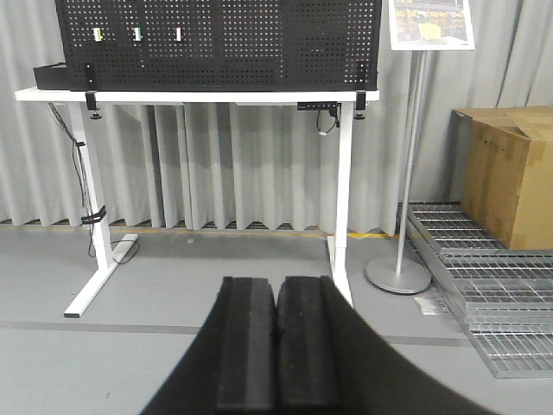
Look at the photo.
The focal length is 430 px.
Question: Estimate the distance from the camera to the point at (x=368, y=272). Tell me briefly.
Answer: I'd say 6 ft.

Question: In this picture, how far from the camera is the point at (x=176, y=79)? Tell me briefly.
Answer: It's 5 ft away.

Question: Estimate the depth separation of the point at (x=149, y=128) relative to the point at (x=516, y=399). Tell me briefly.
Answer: The point at (x=149, y=128) sits 3 ft further back.

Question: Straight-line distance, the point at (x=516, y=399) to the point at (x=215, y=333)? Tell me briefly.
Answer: The distance is about 5 ft.

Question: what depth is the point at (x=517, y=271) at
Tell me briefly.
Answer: Estimated at 5 ft.

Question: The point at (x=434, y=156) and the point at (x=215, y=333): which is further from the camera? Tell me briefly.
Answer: The point at (x=434, y=156) sits farther back.

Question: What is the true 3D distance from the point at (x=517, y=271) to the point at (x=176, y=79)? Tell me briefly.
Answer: Close to 5 ft.

